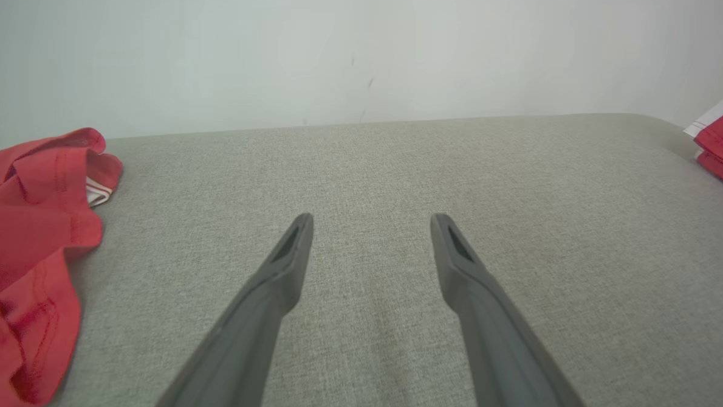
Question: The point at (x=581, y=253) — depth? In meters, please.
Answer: 0.205

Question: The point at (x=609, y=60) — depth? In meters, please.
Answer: 0.591

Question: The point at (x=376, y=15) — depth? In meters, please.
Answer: 0.443

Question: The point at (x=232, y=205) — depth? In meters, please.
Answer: 0.226

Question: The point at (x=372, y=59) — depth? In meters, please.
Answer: 0.483

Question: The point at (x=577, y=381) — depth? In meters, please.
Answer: 0.146

